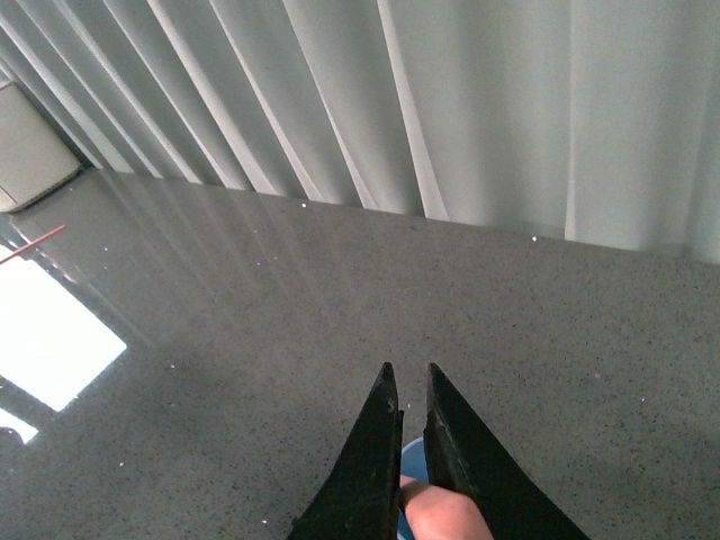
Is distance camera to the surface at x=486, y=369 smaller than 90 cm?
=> yes
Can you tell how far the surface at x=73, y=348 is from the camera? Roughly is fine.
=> 72 cm
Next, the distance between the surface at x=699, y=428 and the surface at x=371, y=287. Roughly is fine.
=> 37 cm
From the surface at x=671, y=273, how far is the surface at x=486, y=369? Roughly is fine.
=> 22 cm
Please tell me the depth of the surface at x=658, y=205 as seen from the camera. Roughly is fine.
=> 46 cm
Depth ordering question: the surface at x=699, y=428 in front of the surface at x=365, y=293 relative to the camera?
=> yes
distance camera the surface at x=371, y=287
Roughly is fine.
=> 59 cm
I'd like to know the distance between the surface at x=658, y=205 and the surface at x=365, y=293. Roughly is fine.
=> 34 cm
